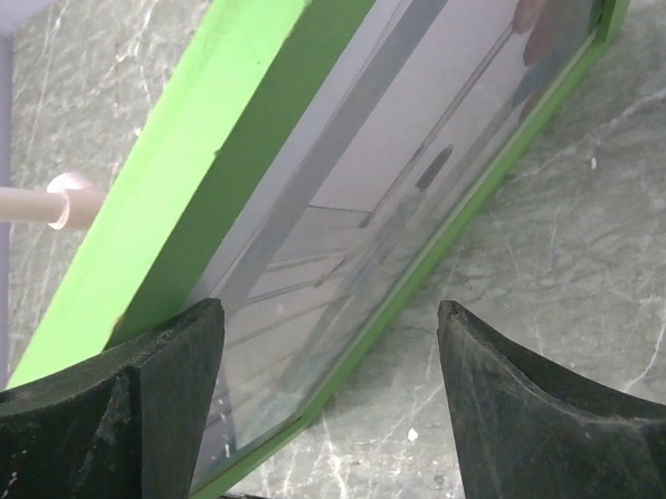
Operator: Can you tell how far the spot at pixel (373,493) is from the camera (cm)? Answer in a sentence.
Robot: Relative to the camera, the spot at pixel (373,493) sits at a depth of 43.1 cm.
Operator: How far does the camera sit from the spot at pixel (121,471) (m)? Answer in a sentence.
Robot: In this image, the depth of the spot at pixel (121,471) is roughly 0.085 m.
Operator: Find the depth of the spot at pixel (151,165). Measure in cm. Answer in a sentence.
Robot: The spot at pixel (151,165) lies at roughly 12.4 cm from the camera.
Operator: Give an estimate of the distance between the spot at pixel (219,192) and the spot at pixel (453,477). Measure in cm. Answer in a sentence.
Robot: The direct distance between the spot at pixel (219,192) and the spot at pixel (453,477) works out to 35.9 cm.
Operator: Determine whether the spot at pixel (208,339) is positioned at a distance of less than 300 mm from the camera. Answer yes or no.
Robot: yes
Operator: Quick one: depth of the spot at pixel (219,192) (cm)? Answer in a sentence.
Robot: Along the camera's viewing axis, the spot at pixel (219,192) is 12.6 cm out.
